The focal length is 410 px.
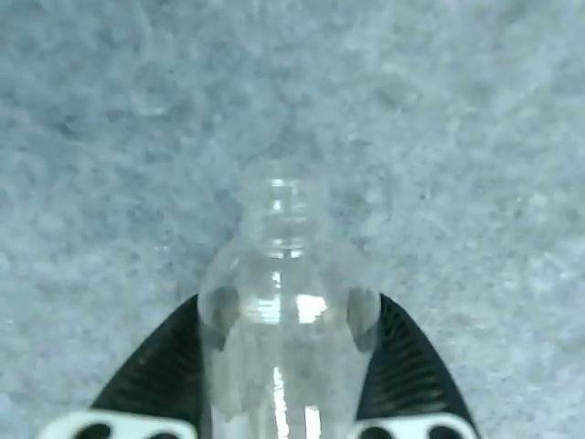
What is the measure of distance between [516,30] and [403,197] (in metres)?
0.045

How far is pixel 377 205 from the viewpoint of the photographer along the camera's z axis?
0.361 ft

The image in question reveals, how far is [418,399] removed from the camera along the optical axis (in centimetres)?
8.3

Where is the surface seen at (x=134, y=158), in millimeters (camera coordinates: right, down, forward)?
(-44, -16, 108)

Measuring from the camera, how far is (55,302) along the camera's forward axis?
0.130 meters

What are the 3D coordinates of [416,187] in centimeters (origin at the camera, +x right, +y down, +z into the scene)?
(2.9, -0.8, 10.7)

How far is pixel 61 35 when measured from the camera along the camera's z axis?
95 millimetres

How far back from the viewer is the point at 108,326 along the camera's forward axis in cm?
13.3

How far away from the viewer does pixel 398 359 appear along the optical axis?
0.094 metres

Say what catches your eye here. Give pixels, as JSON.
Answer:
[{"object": "clear bottle", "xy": [284, 274]}]

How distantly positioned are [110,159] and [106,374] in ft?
0.262

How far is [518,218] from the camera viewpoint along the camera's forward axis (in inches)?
4.30

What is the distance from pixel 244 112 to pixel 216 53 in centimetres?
1.5

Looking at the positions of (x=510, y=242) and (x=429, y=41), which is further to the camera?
(x=510, y=242)

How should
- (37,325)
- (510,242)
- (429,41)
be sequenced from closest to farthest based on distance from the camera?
(429,41) → (510,242) → (37,325)

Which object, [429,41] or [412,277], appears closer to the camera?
[429,41]

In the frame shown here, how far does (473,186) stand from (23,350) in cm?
15.2

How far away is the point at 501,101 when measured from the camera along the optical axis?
9.7 cm
